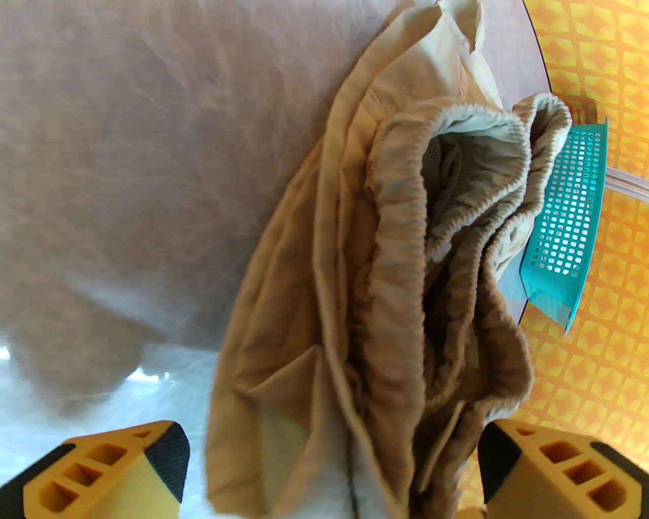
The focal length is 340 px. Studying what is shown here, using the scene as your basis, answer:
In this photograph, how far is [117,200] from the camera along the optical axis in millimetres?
82

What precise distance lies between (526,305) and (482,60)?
1.741ft

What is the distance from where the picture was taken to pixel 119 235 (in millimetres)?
85

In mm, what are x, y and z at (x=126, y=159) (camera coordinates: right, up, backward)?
(-56, 31, -80)

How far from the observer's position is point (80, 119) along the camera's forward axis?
6.5cm

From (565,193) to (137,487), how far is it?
1.806 ft

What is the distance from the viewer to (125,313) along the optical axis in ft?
0.304

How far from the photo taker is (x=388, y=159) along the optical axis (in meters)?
0.098

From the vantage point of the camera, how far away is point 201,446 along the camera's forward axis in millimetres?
129

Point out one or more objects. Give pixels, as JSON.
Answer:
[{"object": "teal mesh basket", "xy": [568, 212]}]

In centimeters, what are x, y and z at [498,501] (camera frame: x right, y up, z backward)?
(4.9, -6.5, -6.7)

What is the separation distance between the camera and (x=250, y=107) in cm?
10.2

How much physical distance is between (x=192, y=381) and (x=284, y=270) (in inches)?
2.26

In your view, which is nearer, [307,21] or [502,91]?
[307,21]

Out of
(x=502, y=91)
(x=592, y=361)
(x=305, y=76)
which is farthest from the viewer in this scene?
(x=592, y=361)

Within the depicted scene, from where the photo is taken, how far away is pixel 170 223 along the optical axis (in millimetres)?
96

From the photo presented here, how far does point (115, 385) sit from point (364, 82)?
0.489ft

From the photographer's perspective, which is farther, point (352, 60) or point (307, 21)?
point (352, 60)
